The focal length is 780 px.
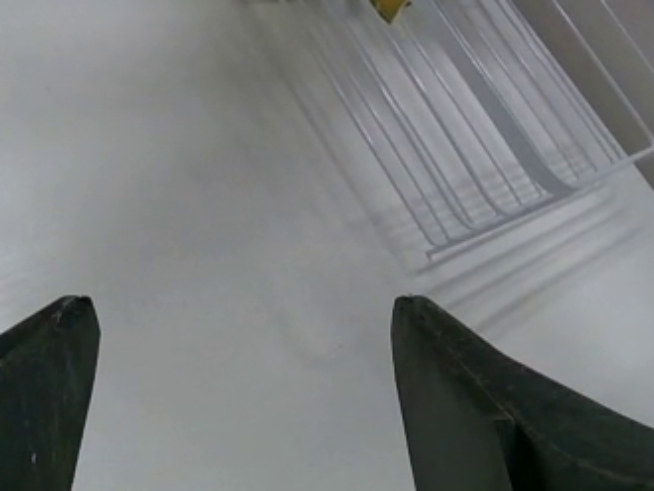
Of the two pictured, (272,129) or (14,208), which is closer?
(14,208)

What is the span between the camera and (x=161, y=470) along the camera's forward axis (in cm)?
31.9

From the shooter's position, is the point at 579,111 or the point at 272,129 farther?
the point at 579,111

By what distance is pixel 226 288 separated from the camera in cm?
38.5

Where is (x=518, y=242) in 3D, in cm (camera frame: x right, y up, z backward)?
(13.3, 0.2, -55.4)

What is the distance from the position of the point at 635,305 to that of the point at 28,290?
0.454m

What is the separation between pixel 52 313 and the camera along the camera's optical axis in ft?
0.421

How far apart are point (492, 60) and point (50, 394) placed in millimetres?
609

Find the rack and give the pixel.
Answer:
[524,115]

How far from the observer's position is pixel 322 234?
443mm

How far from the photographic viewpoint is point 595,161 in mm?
682

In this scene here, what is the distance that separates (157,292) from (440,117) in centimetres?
27.6

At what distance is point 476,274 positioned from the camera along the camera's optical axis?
1.668 feet

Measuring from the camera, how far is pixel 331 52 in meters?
0.536

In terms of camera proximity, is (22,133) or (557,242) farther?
(557,242)

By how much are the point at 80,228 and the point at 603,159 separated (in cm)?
49.6

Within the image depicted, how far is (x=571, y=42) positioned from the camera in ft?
2.488

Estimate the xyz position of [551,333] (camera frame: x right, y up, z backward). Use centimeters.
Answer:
(14.7, -5.8, -52.4)
